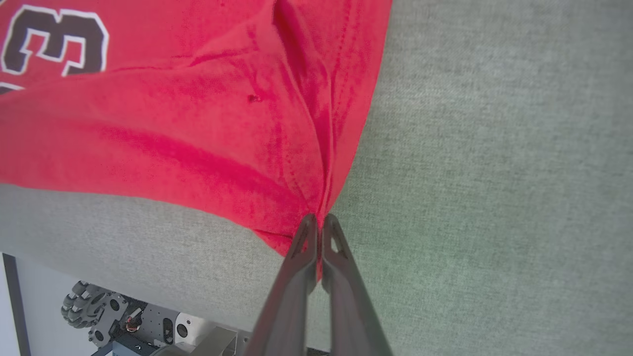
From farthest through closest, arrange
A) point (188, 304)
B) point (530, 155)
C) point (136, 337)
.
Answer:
1. point (136, 337)
2. point (188, 304)
3. point (530, 155)

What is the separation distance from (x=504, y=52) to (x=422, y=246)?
87 millimetres

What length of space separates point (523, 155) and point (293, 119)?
97 mm

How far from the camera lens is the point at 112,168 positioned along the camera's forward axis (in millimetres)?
138

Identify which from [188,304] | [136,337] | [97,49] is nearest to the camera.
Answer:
[97,49]

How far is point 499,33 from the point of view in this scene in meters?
0.091

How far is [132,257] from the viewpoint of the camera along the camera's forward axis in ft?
0.538

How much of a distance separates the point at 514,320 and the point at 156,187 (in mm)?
194

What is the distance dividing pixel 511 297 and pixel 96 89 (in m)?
0.229

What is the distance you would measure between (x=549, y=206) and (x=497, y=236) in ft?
0.077

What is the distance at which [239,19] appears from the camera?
0.104m

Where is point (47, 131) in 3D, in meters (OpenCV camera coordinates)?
(-0.166, -0.029, 0.143)

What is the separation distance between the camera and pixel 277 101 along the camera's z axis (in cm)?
10.8

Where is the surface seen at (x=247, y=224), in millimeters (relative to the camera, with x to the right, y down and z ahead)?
(-35, 24, 126)

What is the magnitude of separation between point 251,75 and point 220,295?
133 mm

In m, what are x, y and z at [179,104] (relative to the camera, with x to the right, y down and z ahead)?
(-0.066, -0.036, 0.117)

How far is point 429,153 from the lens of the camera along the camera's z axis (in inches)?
4.10

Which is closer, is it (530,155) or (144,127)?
(530,155)

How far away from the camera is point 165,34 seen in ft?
0.367

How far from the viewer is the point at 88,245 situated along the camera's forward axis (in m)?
0.171

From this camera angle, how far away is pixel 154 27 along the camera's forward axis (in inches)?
4.42

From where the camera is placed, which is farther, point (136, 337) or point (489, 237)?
point (136, 337)

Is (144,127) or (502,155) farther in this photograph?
(144,127)
